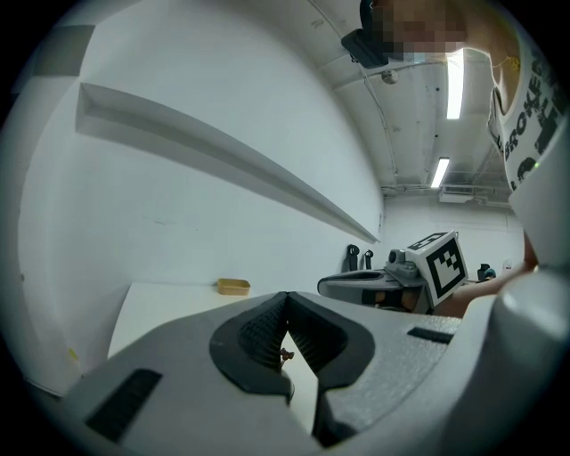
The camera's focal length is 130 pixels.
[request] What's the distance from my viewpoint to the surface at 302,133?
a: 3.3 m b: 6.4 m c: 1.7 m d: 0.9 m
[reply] d
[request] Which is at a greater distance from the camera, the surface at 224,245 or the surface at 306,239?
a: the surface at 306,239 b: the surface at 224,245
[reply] a
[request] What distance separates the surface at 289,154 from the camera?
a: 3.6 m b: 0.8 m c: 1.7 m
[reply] b
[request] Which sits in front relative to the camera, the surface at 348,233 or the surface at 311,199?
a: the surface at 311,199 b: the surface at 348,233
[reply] a
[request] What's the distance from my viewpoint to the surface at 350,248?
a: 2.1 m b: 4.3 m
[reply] a
